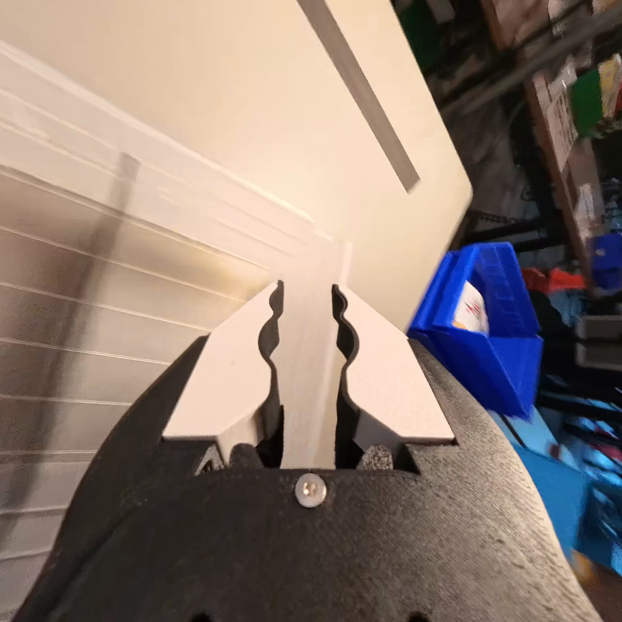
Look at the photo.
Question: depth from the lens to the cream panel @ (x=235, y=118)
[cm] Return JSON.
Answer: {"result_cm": 25.7}

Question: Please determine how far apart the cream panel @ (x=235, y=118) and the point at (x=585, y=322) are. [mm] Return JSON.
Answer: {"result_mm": 1709}

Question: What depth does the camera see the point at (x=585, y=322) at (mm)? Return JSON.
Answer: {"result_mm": 1238}

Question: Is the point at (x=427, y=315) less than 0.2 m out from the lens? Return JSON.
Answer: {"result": false}

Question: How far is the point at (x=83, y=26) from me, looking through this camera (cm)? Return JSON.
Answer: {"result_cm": 19.3}

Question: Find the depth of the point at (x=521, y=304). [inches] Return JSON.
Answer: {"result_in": 21.8}

